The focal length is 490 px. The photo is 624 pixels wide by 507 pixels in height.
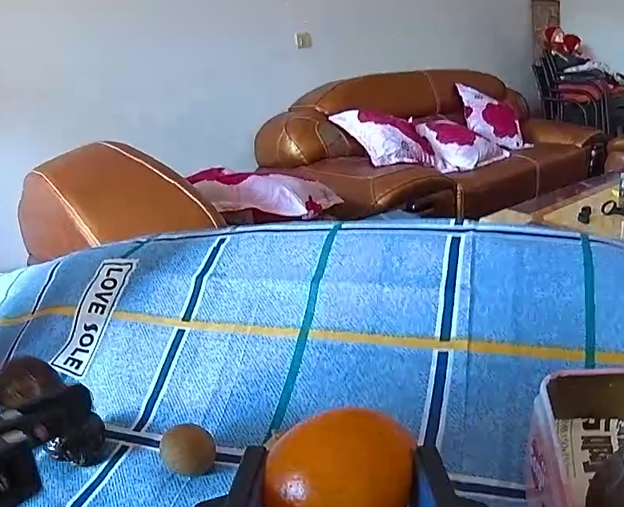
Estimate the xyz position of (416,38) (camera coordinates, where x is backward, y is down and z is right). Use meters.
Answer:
(-2.997, -1.449, 0.665)

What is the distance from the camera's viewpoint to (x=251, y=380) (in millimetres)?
260

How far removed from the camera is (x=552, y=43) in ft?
10.939

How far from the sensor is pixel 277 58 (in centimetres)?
248.8

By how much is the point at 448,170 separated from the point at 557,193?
2.152 feet

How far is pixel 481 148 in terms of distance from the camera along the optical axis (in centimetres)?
236.5

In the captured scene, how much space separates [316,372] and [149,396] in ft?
0.326

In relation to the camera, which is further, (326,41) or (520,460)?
(326,41)

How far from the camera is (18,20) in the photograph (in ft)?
5.540

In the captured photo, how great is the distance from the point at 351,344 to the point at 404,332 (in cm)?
3.0

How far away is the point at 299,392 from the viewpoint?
0.249 metres

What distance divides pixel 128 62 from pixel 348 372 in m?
2.209

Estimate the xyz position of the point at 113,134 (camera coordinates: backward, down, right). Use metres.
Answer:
(-2.084, -0.568, -0.901)

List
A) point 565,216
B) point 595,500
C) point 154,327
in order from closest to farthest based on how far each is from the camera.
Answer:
point 595,500
point 154,327
point 565,216

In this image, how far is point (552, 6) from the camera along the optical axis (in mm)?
3563

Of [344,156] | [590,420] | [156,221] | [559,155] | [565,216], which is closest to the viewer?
[590,420]

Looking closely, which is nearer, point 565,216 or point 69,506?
point 69,506

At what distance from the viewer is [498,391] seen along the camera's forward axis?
22.4cm

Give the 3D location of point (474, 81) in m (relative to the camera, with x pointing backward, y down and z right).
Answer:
(-3.014, -1.175, 1.049)

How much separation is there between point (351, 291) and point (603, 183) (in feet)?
6.062

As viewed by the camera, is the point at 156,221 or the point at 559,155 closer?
the point at 156,221

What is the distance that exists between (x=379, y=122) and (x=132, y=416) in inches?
83.03

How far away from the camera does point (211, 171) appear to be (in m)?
1.864
